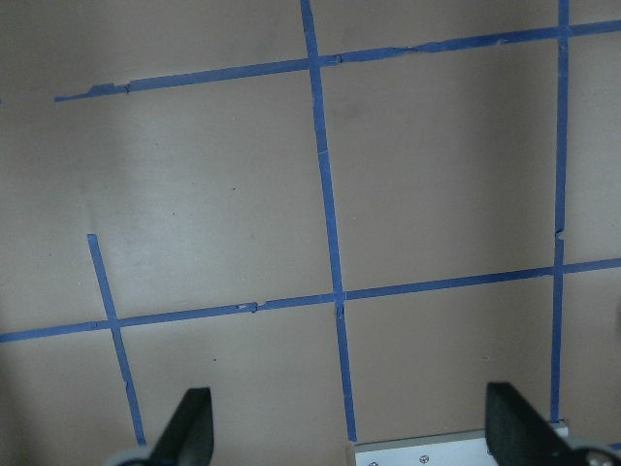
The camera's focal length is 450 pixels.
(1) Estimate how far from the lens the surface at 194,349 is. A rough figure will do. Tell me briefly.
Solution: About 50 cm.
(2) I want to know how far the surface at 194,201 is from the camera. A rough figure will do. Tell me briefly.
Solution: About 46 cm from the camera.
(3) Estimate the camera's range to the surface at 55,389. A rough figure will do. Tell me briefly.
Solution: 51 cm.
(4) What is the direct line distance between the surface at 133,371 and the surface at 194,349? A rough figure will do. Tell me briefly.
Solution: Somewhere around 7 cm.
